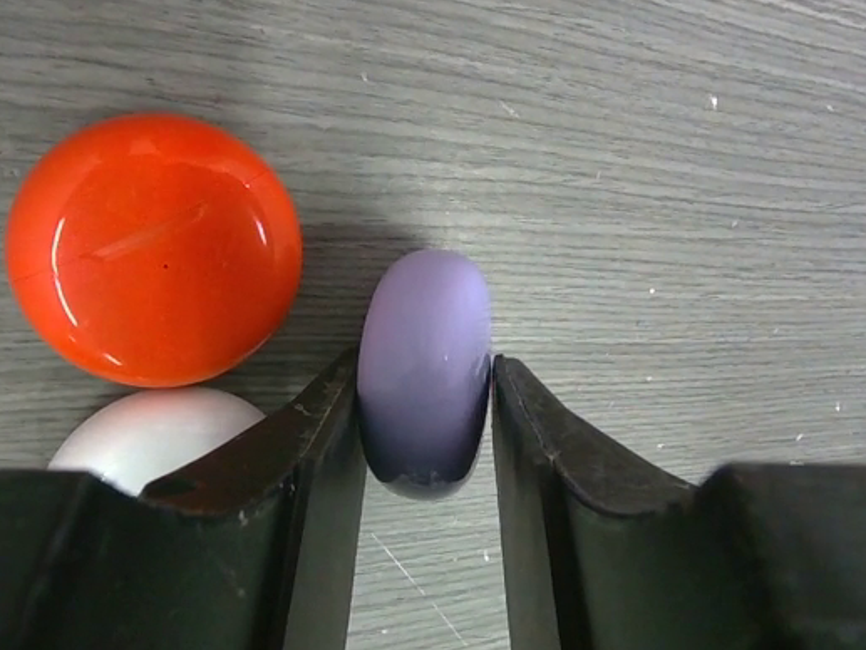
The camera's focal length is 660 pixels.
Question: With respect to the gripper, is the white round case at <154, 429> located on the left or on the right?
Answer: Going by the photo, left.

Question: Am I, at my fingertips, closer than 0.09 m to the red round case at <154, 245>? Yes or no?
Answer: Yes.

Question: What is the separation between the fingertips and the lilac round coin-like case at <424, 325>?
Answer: Estimated at 3.6 cm.

